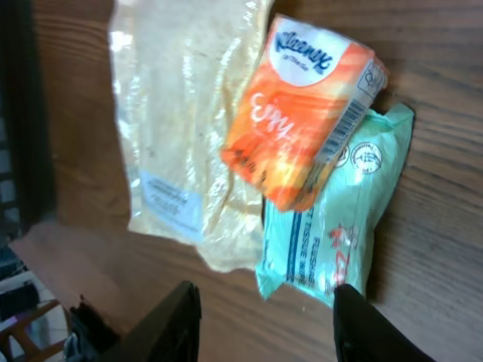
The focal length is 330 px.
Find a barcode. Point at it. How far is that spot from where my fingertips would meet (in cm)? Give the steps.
Where the fingertips would meet: pixel (274, 299), depth: about 9.5 cm
Barcode: pixel (350, 120), depth: about 13.4 cm
Forward = object depth - fingertip depth = 13.4 - 9.5 = 3.9 cm
Right of the fingertips: about 3.1 cm
Down from the fingertips: about -5.9 cm
Total distance = sqrt(forward^2 + right^2 + down^2) = sqrt(3.9^2 + 3.1^2 + (-5.9)^2) = 7.7 cm
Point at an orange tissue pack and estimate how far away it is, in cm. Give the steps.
Pixel: (319, 79)
Edges: (269, 198), (337, 34)
Apparent size = sqrt((337 - 269)^2 + (198 - 34)^2) = 178 px
Real size: about 7.3 cm
Depth = focal length * real size / apparent size = 330 * 7.3 / 178 = 13.5 cm
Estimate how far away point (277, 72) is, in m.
0.141
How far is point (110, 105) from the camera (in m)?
0.304
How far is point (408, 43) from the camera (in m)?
0.149
